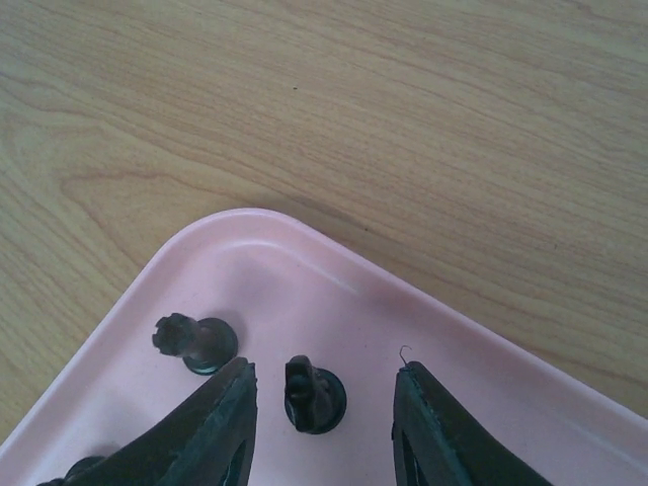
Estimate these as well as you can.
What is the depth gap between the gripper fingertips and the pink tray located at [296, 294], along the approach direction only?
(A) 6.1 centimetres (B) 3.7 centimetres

(B) 3.7 centimetres

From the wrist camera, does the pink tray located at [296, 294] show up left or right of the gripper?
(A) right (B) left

(B) left

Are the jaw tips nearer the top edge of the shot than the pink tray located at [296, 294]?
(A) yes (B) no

(B) no

